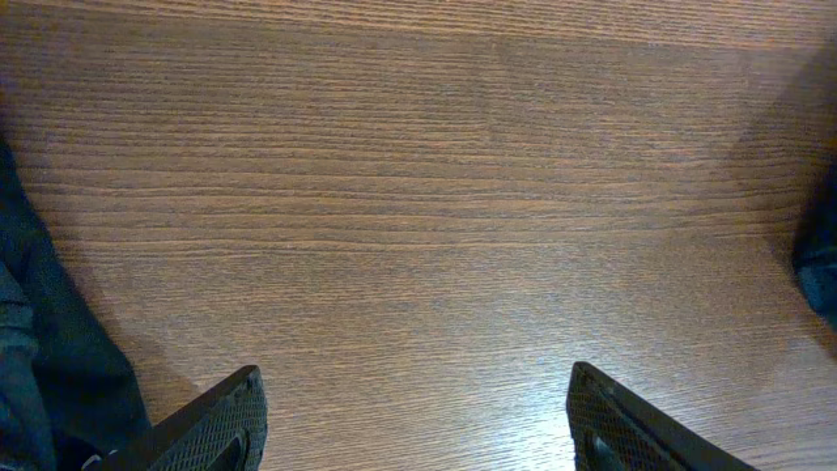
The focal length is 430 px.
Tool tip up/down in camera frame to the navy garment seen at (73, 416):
down
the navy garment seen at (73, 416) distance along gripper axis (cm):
5
